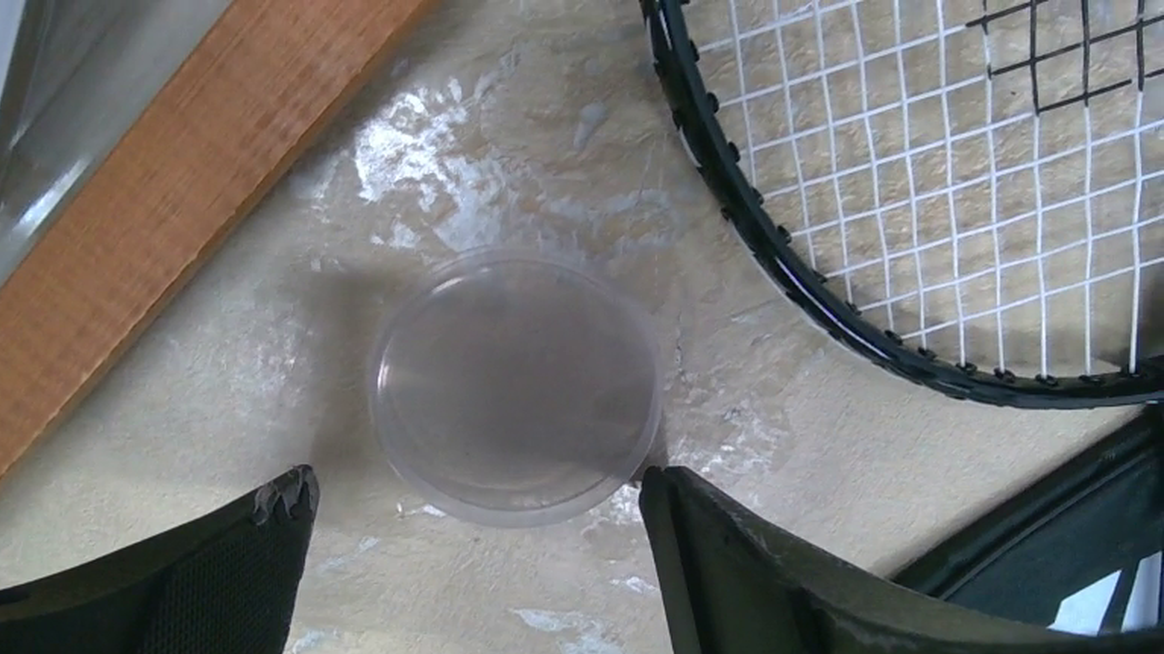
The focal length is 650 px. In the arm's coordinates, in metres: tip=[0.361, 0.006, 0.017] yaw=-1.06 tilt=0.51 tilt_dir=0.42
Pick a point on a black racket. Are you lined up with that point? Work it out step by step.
Black racket: pixel (924, 135)
Where the gripper would land: (496, 474)
Offset right in the picture ≈ 0.084 m
Offset up in the picture ≈ 0.074 m
Picture right, in the arm's axes = (cos(yaw), sin(yaw)) = (cos(-1.06), sin(-1.06)) = (0.489, -0.872)
Picture up, in the arm's axes = (-sin(yaw), cos(yaw)) = (0.872, 0.489)
Move = offset right × picture right + offset up × picture up = 0.084 × (0.489, -0.872) + 0.074 × (0.872, 0.489) = (0.106, -0.037) m
Target = tip + move = (0.361, 0.006) + (0.106, -0.037) = (0.467, -0.031) m
Distance to move = √(0.106² + (-0.037)²) = 0.112 m
Lined up (within 0.02 m)? 0.112 ≥ 0.02, so no
